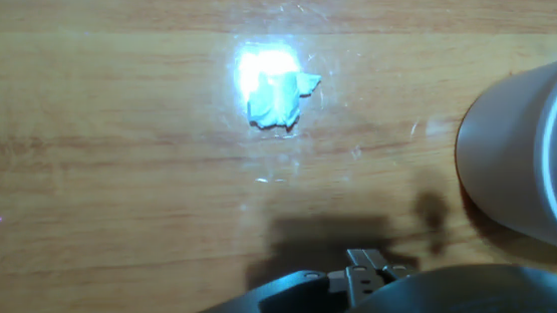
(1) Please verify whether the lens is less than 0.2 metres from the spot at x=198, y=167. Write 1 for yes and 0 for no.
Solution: 0
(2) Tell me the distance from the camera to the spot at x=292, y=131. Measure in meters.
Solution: 0.368 metres from the camera.
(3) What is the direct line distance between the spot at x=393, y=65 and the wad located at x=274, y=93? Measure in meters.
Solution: ~0.100 metres
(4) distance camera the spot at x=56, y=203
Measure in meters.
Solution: Its depth is about 0.368 metres.
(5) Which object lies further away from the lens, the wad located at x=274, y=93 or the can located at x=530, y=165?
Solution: That would be the wad.
